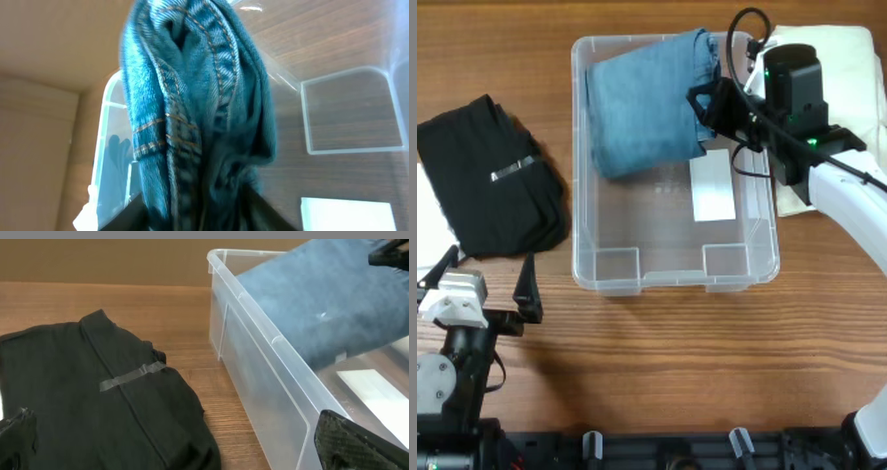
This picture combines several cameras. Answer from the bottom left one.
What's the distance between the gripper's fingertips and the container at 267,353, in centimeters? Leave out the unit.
15.3
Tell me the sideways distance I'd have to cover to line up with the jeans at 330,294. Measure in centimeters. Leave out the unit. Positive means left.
-16.3
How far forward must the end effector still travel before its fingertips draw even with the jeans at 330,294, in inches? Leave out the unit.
8.7
